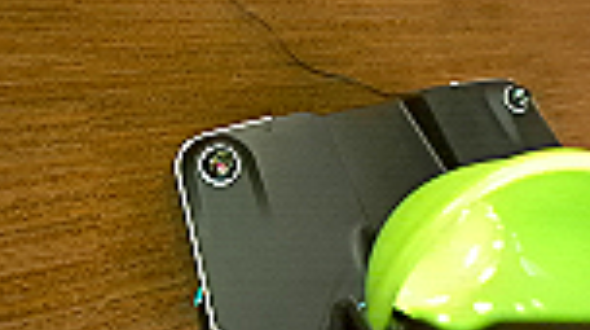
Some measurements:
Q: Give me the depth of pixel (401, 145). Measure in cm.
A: ~61.3 centimetres
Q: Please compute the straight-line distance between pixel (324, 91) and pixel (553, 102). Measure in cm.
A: ~75.5 centimetres
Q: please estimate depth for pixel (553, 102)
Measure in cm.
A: ~100.6 centimetres
